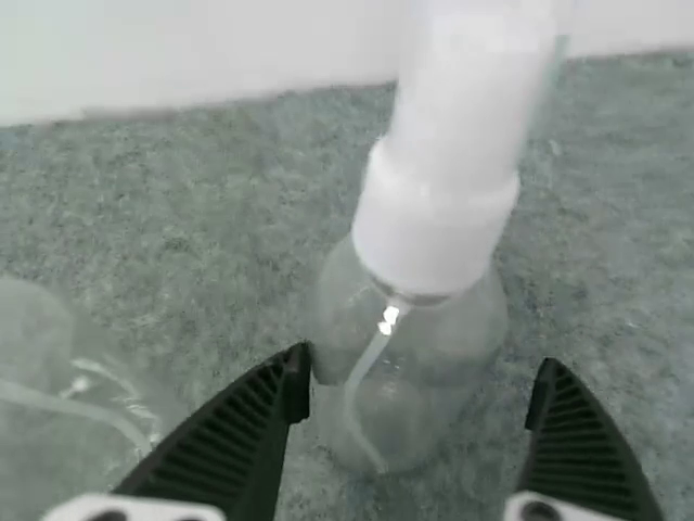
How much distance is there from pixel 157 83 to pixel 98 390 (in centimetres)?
16.9

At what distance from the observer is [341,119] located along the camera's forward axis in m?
0.260

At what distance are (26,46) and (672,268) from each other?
0.330 meters

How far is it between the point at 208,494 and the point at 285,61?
240 millimetres

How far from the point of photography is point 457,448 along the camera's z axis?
18.4 centimetres

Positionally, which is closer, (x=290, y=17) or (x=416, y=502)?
(x=416, y=502)

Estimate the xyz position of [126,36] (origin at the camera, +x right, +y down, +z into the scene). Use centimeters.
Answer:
(-11.2, -11.6, 25.6)

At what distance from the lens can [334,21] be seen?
26.0cm

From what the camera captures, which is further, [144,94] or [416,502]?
[144,94]

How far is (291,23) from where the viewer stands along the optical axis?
25.8cm

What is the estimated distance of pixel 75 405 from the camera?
7.37 inches

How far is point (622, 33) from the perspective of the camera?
11.08 inches

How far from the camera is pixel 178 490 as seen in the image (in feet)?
0.275

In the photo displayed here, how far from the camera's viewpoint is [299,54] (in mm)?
270

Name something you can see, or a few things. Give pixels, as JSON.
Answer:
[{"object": "upright bottle", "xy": [428, 338]}]

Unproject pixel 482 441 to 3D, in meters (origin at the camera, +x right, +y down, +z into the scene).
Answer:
(0.053, 0.068, 0.185)

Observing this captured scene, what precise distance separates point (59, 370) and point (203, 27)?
18.0cm

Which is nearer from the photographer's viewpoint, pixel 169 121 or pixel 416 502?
pixel 416 502
